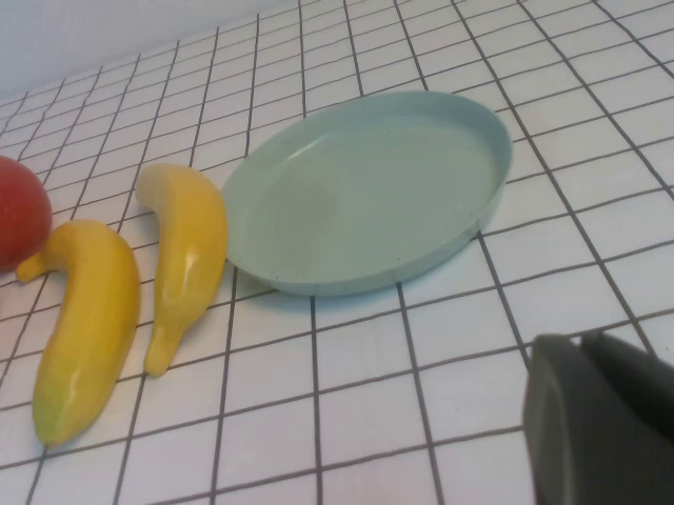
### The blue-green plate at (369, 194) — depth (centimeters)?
Approximately 42.2 cm

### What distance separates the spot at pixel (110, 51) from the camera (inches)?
Approximately 31.5 in

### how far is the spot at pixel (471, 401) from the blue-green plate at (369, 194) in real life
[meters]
Approximately 0.180 m

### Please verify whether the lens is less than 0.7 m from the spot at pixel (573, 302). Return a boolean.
True

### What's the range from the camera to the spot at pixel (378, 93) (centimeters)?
Approximately 53.4 cm

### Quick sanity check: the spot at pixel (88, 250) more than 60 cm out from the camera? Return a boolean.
False

